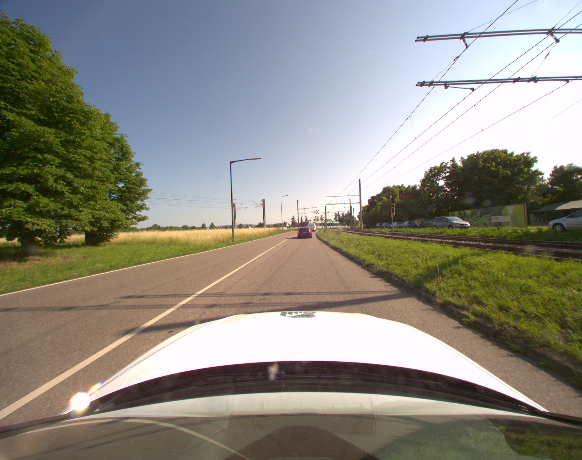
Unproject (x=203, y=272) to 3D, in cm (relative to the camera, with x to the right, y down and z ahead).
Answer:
(-324, 152, 771)

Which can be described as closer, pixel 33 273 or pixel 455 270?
pixel 455 270

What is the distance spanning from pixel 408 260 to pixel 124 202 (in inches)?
850

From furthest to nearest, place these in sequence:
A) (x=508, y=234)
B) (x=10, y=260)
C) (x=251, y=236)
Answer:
(x=251, y=236)
(x=508, y=234)
(x=10, y=260)

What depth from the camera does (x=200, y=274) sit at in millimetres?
7383

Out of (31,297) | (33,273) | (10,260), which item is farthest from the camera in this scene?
(10,260)

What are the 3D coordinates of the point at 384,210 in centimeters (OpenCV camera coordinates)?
(2211, -445, 5350)

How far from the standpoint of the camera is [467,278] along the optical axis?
14.3 ft

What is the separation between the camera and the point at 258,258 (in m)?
10.7

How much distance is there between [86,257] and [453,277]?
15.6m

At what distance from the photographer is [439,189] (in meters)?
48.7

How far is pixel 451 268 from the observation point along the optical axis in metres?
4.93

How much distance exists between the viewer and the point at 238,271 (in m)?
7.62

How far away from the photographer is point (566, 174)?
3882 centimetres

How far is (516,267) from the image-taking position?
4.09m

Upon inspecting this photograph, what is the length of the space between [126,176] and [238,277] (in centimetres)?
1573

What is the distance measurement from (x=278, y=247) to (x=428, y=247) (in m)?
10.4

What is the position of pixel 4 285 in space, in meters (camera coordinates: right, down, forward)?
(-8.07, 1.56, 6.05)

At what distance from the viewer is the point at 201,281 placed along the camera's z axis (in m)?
6.32

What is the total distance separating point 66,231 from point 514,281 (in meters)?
16.6

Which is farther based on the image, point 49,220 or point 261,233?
point 261,233

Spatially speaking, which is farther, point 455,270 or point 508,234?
point 508,234

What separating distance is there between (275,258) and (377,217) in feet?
180
